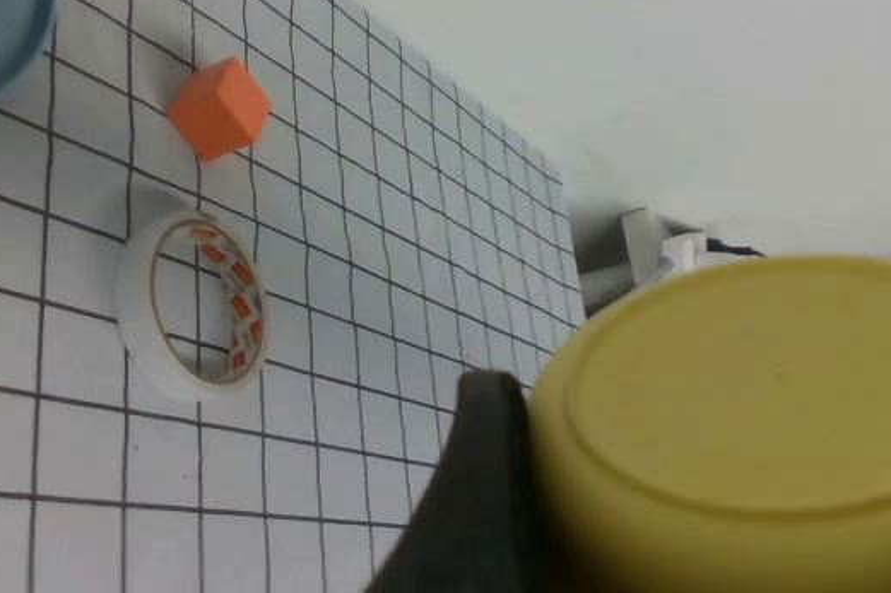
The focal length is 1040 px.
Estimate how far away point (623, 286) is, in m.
1.263
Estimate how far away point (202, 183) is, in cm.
55.0
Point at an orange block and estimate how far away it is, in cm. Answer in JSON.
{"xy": [218, 110], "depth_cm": 53.6}
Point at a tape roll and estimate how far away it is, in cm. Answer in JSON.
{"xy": [142, 327], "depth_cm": 46.3}
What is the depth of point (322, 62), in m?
0.708
